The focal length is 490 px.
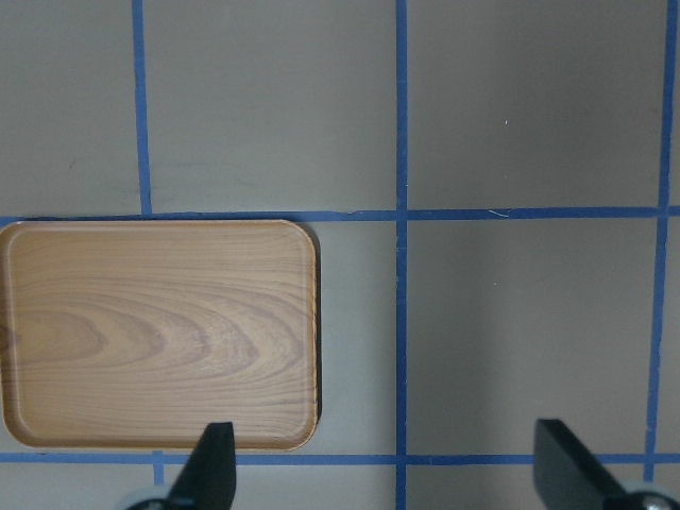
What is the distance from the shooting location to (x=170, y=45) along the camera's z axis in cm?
45.8

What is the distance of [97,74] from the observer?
18.21 inches

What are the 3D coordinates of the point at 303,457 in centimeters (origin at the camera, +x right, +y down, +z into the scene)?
(-3.9, 19.9, 48.9)

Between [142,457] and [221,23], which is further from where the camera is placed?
[142,457]

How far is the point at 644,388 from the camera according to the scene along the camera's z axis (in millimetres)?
474

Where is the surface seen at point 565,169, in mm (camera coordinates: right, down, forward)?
(207, -82, 458)

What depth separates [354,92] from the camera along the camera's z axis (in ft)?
1.502

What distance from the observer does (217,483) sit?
0.422 feet

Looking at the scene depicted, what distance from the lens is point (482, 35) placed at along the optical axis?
450mm

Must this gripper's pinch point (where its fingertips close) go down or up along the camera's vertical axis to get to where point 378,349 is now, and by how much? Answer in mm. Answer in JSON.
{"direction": "down", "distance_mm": 32}

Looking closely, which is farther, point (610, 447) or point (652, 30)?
point (610, 447)

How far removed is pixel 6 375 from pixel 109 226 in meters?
0.183

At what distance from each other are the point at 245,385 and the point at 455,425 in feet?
0.685

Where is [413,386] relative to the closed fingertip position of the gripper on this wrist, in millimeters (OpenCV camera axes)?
(57, 69, 320)

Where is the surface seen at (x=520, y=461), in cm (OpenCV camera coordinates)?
(17.4, 20.1, 48.4)

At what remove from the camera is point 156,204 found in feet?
1.548

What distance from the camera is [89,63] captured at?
46.1cm

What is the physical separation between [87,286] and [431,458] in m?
0.377

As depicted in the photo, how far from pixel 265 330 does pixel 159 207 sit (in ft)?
0.510

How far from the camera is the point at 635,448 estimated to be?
47.9cm

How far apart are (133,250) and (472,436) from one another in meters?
0.376

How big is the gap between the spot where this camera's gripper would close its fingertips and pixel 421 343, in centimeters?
32.4

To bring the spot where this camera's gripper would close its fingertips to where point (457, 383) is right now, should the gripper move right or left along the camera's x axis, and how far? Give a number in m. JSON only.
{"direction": "right", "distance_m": 0.099}

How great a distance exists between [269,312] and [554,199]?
0.951 ft
